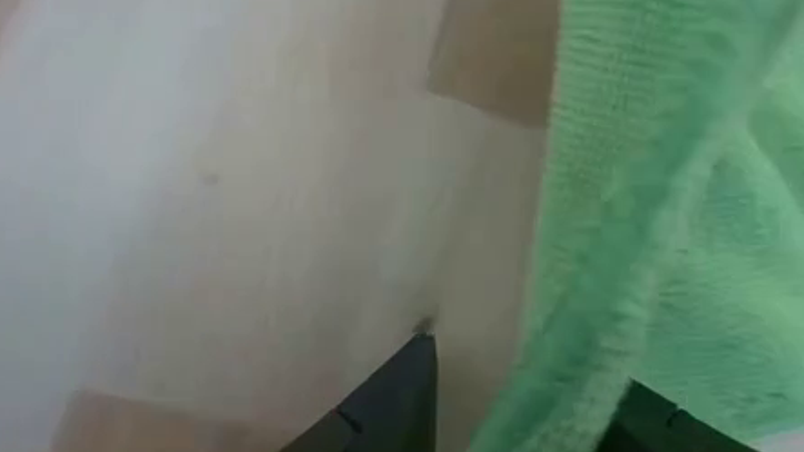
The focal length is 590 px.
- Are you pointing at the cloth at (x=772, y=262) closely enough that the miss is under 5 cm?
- No.
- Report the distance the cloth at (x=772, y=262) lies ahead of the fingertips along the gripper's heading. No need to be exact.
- Roughly 1 in.
